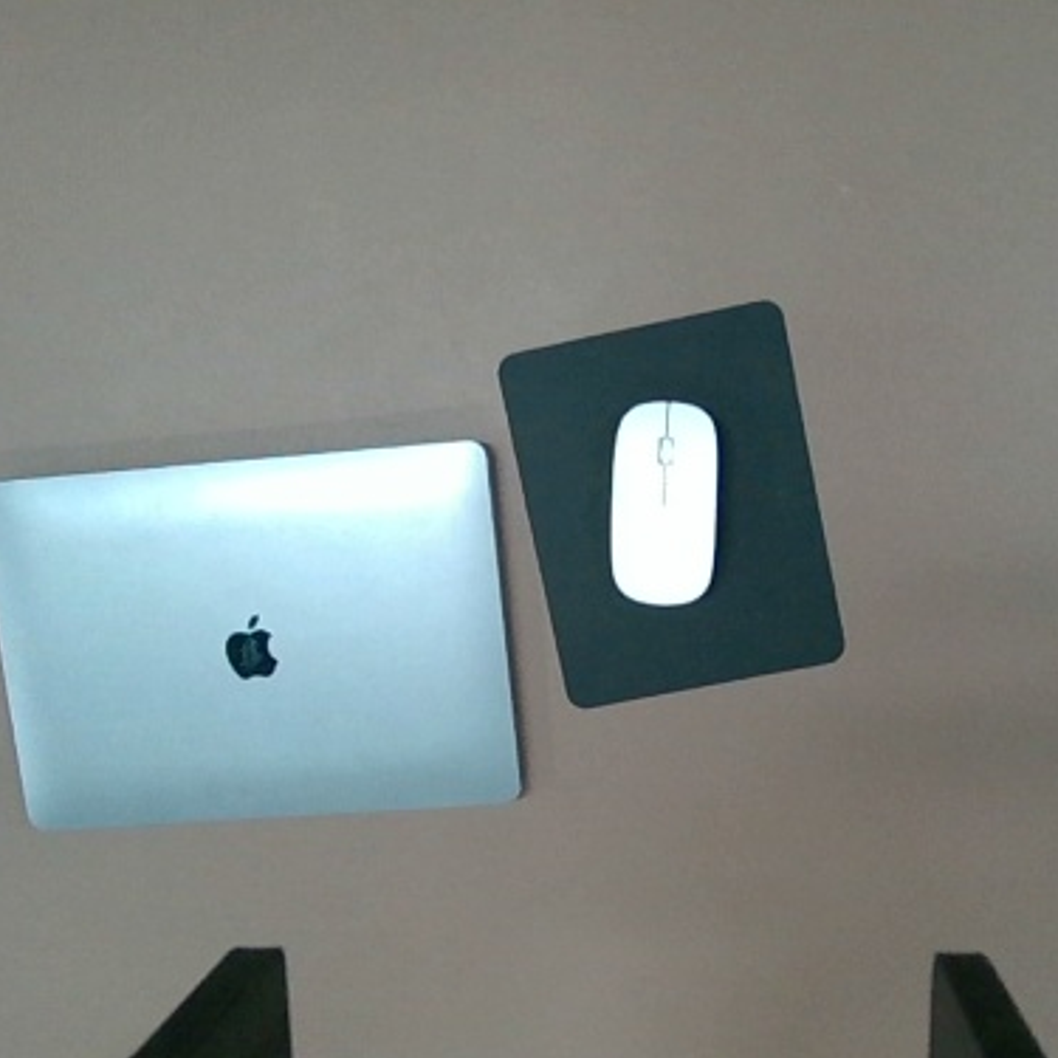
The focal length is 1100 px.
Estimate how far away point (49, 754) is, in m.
0.656
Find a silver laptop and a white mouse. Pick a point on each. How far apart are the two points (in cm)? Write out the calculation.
Silver laptop: at (238, 639), depth ≈ 64.0 cm
White mouse: at (664, 450), depth ≈ 60.5 cm
Gap in the image plane ≈ 27.2 cm
Depth gap = 64.0 - 60.5 = 3.5 cm
Distance = sqrt(gap in the image plane^2 + depth gap^2) = sqrt(27.2^2 + 3.5^2) = 27.4 cm
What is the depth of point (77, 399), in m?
0.633
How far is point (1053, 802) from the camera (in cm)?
64.0
